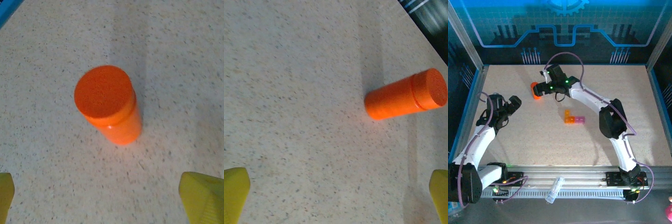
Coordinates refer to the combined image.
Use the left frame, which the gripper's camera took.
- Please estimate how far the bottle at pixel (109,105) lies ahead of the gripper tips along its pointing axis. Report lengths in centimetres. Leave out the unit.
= 6.6
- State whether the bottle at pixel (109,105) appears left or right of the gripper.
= right
